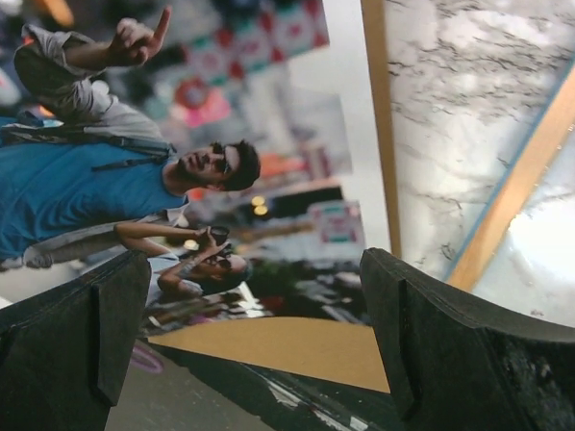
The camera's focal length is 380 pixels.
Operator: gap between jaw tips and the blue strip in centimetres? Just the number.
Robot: 20.8
